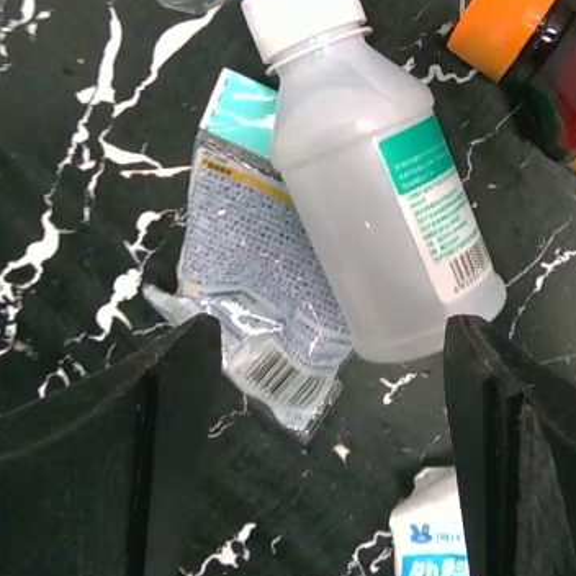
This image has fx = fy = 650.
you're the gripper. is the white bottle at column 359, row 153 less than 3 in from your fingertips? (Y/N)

Y.

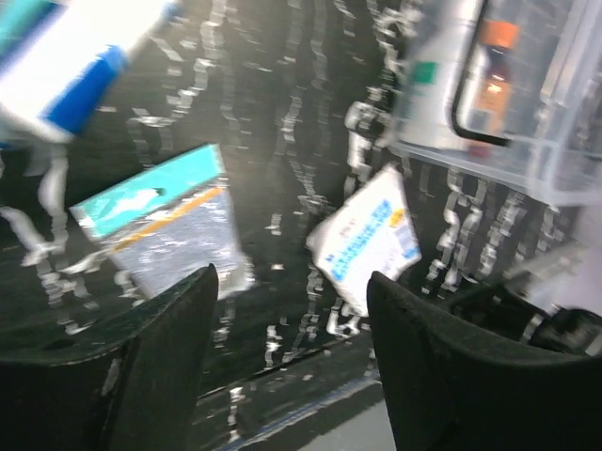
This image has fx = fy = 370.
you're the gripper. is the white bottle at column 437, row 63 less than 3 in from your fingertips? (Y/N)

N.

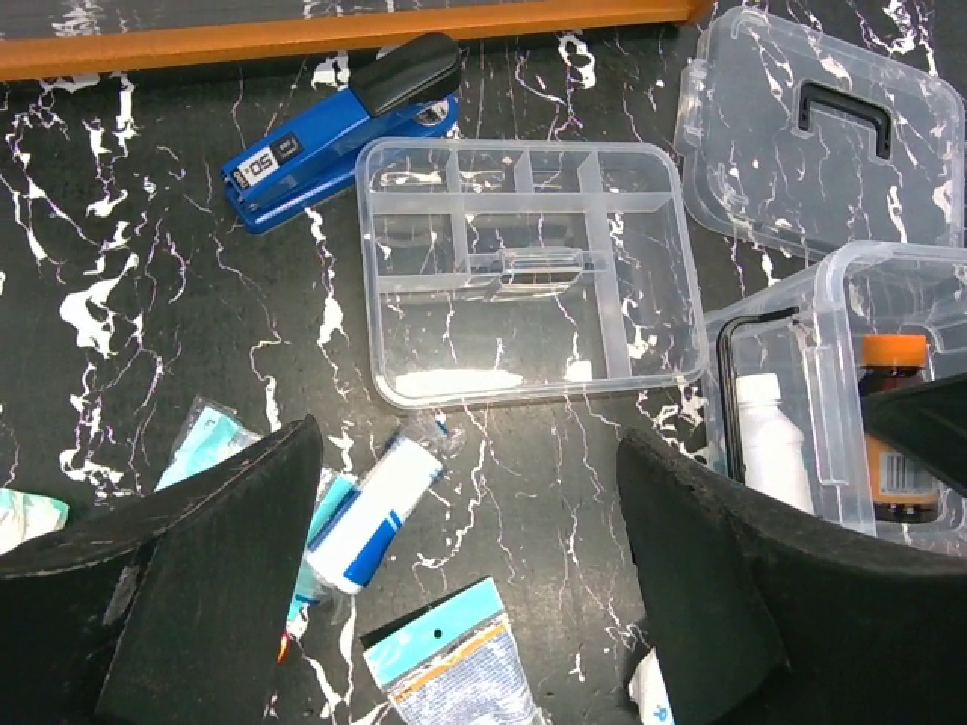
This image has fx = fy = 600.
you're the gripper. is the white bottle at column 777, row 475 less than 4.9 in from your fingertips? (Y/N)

N.

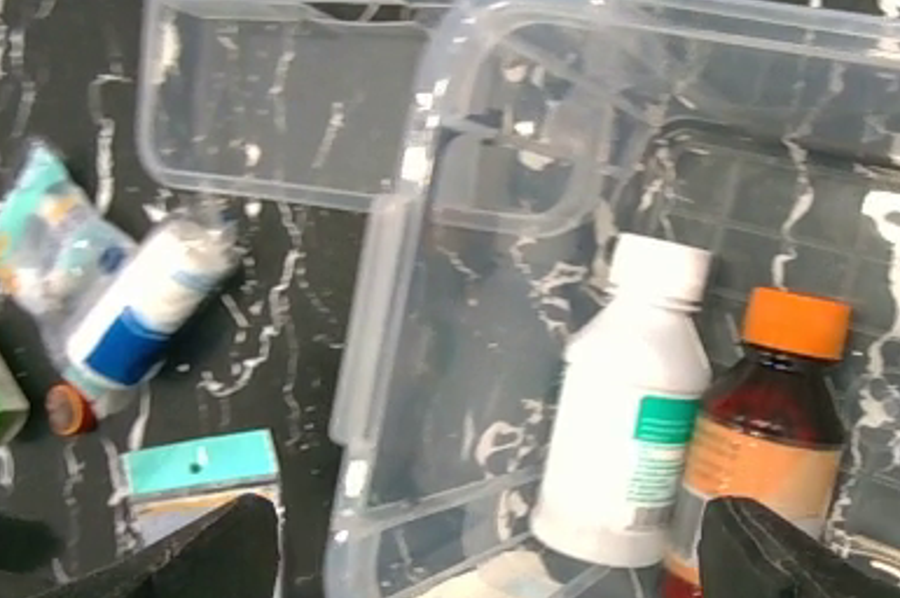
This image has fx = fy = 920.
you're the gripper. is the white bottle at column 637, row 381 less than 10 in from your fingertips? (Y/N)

Y.

